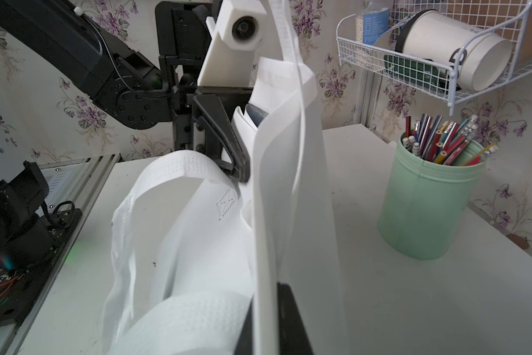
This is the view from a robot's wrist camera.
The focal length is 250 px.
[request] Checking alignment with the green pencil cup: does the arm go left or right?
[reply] Horizontally, the green pencil cup is offset from the gripper to the right.
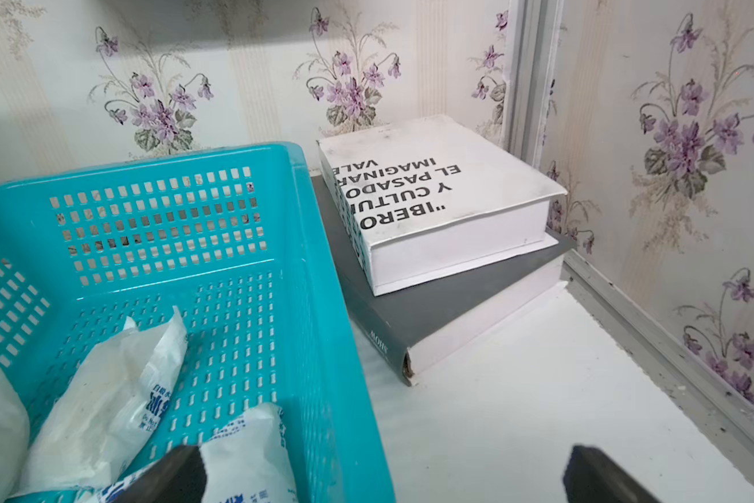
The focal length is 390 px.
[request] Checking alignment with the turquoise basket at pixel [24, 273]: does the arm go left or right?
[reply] Horizontally, the turquoise basket is offset from the gripper to the left.
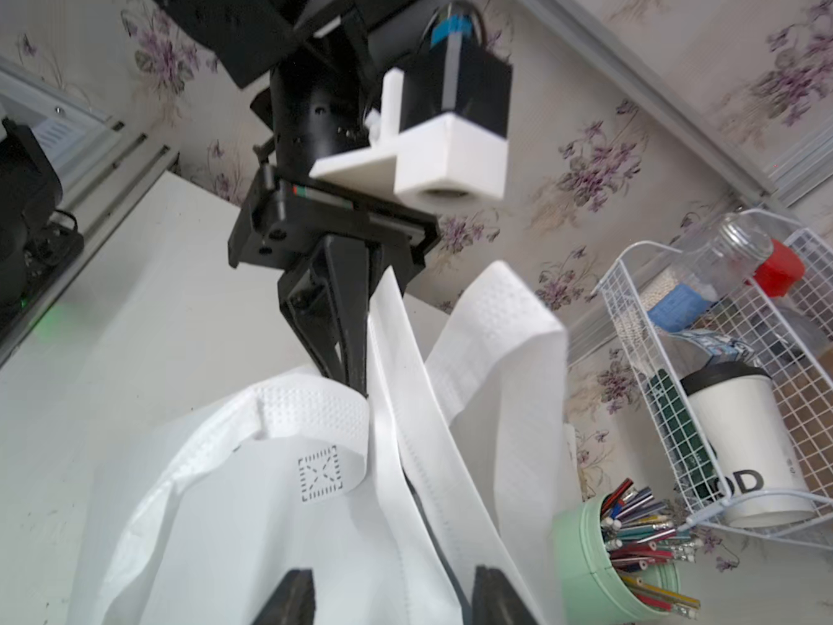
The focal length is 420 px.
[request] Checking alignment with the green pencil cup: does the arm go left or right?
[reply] Horizontally, the green pencil cup is offset from the gripper to the right.
